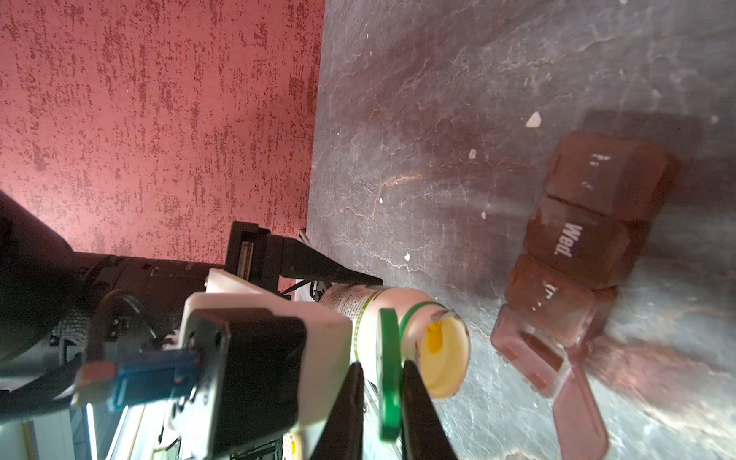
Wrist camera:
### Quick one: depth of the surface at x=333, y=272 (millimeters)?
179 mm.

### Depth to the containers at x=578, y=242, please. Give it in millimeters.
121 mm.

### What depth would a depth sensor at the camera report for the surface at x=404, y=39 (millimeters)?
286 mm.

### Tell me the distance from the viewpoint to the surface at x=538, y=454. Give it in millimeters.
163 mm.

### I want to know how far the surface at x=404, y=39 is from the containers at x=578, y=242. Give it in millimeters.
257 mm.

### Check whether the distance from the camera to the surface at x=369, y=316 exceeds 300 mm. Answer yes or no.
No.

### Who is nearer to the camera, the surface at x=199, y=234 or the surface at x=649, y=204?
The surface at x=649, y=204.

### Where along the depth axis is the surface at x=559, y=166, counting from the camera (millimeters)?
128 mm.

